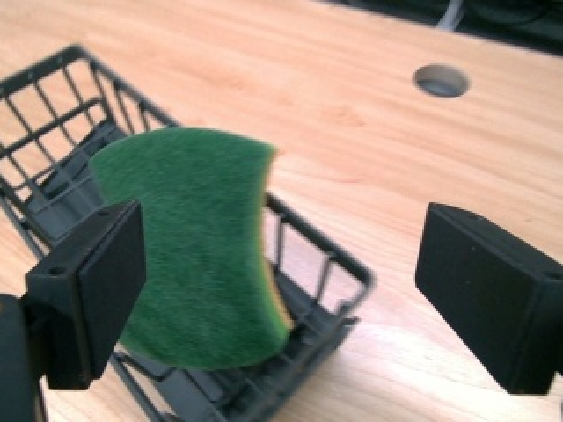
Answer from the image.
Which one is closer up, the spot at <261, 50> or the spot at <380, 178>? The spot at <380, 178>
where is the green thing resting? it's sitting in the dark basket.
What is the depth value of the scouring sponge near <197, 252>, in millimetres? ~149 mm
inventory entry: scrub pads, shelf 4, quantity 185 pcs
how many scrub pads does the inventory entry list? 185 pcs
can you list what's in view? there's a green scouring sponge, a dark basket, a wooden-looking table with a round hole in it, and black gripper fingers at the edges.
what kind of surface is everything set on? it's a light wood-look tabletop.
